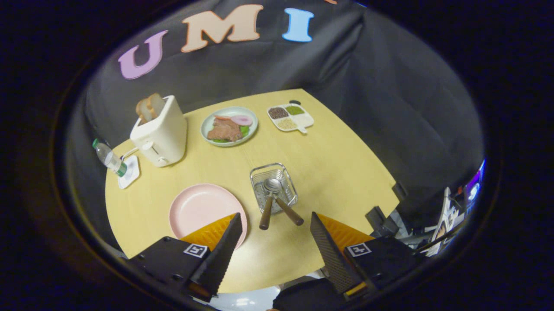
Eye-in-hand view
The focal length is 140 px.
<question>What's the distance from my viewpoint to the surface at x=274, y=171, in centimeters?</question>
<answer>32.7 centimeters</answer>
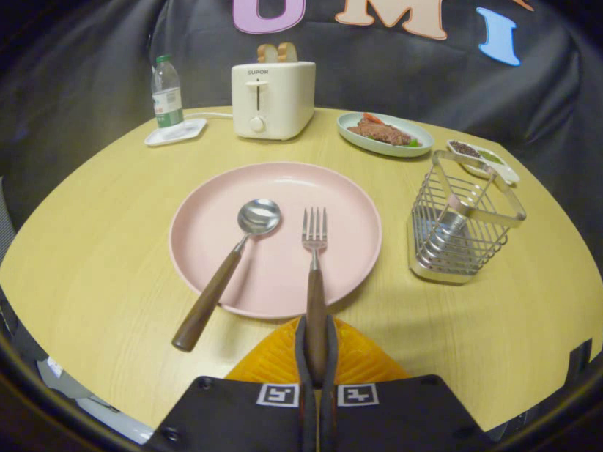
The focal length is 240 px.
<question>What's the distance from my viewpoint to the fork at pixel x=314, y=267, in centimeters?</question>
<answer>18.8 centimeters</answer>
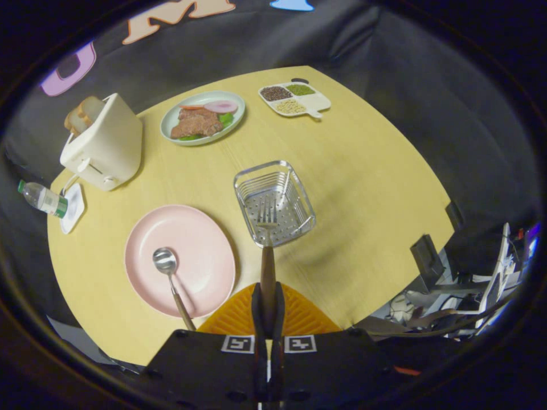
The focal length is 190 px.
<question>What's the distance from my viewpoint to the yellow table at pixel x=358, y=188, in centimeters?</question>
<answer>33.7 centimeters</answer>
